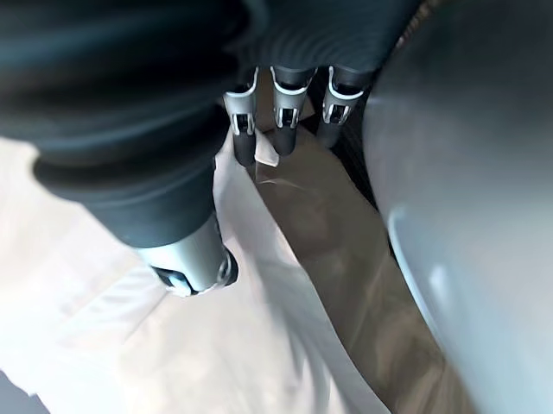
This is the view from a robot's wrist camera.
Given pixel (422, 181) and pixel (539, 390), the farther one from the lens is pixel (422, 181).
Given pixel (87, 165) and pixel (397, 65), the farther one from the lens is pixel (397, 65).
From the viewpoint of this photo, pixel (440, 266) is 7.2 cm away.
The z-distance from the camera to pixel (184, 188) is 7.1 cm.
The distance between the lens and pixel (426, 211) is 7.3 cm.
